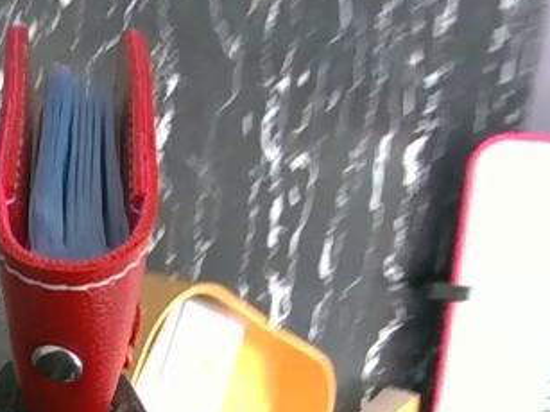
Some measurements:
the spot at pixel (280, 162) camera range = 463 mm.
the spot at pixel (312, 95) camera range = 485 mm.
the spot at pixel (6, 348) camera range = 301 mm.
the spot at pixel (296, 257) camera range = 494 mm.
